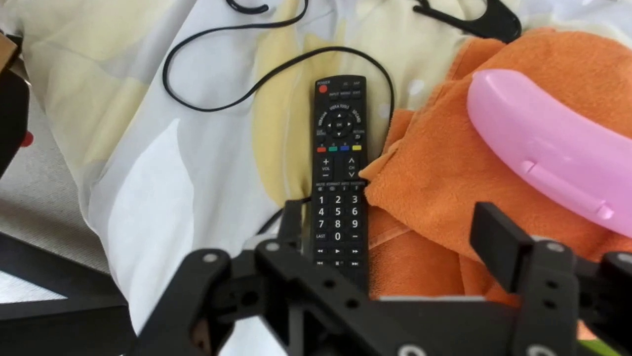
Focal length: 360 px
Let me know the depth of the remote at <338, 163>. Answer in centimeters. Round it.
Answer:
32 cm
Depth to the orange cloth at <430, 143>, please. Answer in centimeters. Round it.
Answer:
28 cm
The spot at pixel <510, 61> closer than the spot at pixel <581, 118>? Reply YES or NO.
Answer:
NO
Depth reading at the spot at pixel <337, 267> in centimeters? Round it.
Answer:
30 cm
